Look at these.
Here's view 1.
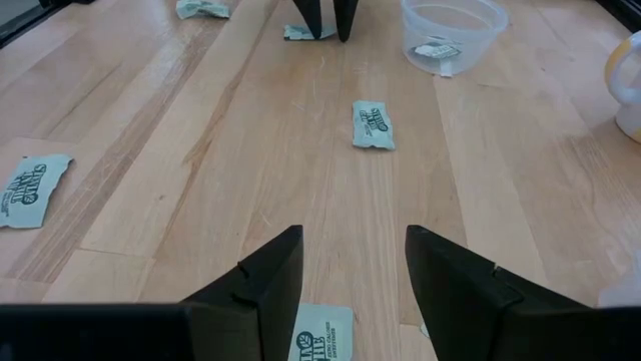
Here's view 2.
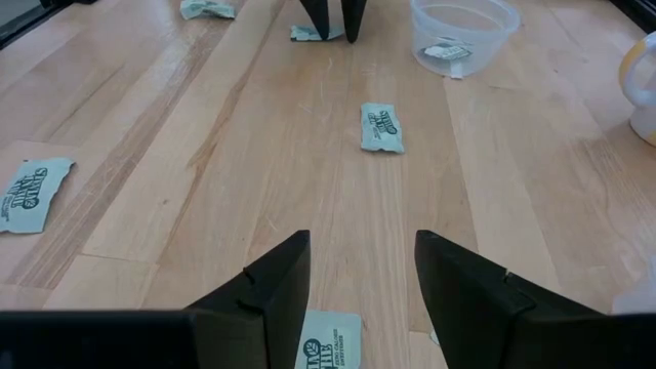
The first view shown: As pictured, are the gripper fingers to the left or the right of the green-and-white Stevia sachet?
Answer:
right
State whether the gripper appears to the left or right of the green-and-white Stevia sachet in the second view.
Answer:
right
